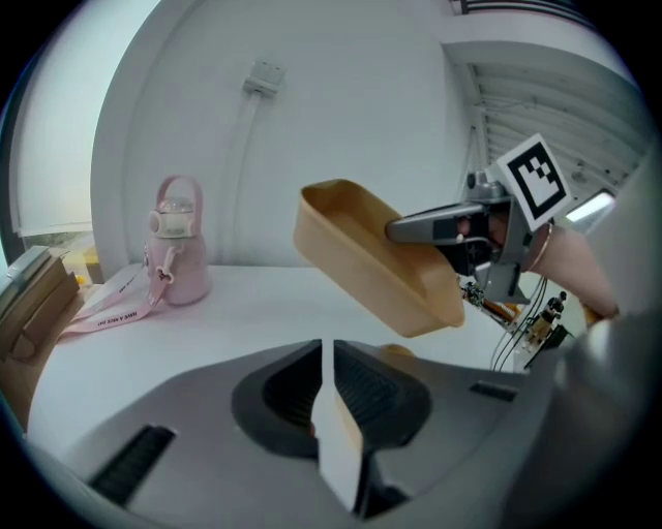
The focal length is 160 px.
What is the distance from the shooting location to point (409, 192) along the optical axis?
76.9 cm

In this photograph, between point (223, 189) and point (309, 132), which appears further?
point (309, 132)

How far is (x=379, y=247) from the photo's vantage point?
181 mm

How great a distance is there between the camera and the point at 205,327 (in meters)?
0.194

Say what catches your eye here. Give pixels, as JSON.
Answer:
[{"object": "raised container", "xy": [367, 259]}]

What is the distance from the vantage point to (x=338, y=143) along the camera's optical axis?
44.2cm

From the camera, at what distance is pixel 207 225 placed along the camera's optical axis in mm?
338

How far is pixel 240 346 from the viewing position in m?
0.191

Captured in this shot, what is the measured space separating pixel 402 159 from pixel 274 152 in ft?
2.034

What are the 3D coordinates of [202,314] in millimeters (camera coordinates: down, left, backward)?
(85, 214, -212)

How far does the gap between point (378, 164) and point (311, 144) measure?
317mm

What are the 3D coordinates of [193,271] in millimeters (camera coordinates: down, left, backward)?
(11, 218, -204)

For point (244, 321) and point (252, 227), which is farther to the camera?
point (252, 227)

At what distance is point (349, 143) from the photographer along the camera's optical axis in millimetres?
463

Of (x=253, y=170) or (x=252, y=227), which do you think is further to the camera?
(x=252, y=227)

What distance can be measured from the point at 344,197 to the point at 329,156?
15.47 inches

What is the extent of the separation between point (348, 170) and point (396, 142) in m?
0.336

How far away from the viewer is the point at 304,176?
0.437 meters
